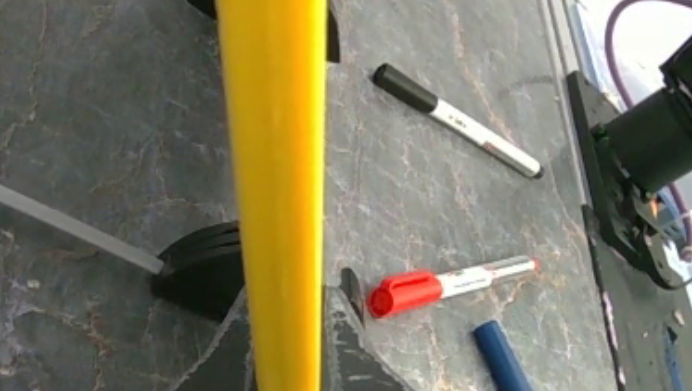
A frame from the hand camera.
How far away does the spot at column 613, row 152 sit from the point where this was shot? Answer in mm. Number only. 595
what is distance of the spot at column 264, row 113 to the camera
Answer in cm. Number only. 5.8
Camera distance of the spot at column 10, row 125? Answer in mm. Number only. 237
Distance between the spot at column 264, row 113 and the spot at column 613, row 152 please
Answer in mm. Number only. 573
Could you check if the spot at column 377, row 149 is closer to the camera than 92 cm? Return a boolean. True
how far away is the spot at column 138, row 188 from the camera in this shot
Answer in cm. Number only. 26.1
